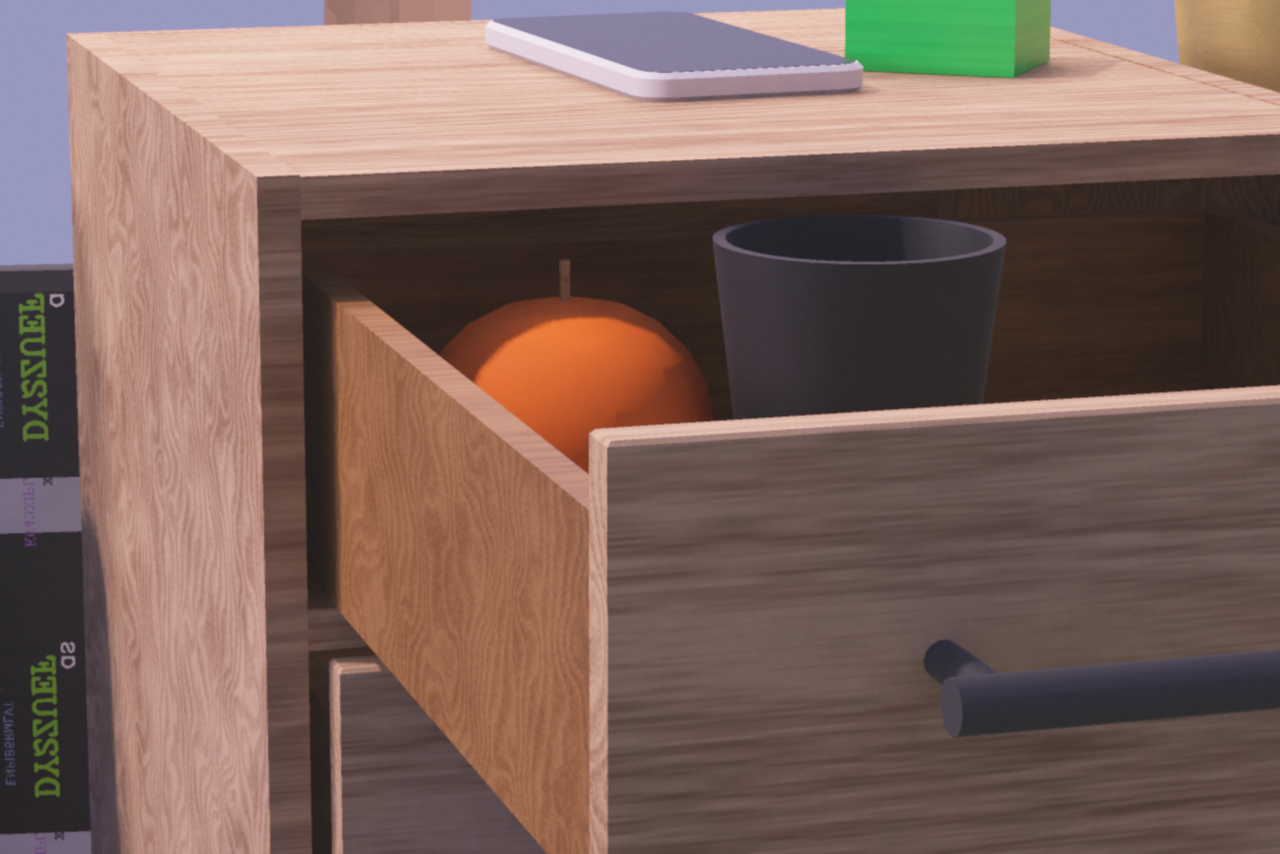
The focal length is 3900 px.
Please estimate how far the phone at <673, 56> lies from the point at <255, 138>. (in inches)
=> approx 5.9 inches
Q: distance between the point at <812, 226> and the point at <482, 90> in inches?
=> Around 5.7 inches, point to point.
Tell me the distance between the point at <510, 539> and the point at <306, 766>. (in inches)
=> Around 7.6 inches, point to point.
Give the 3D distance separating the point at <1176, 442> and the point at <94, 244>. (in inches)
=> Estimated: 20.3 inches.
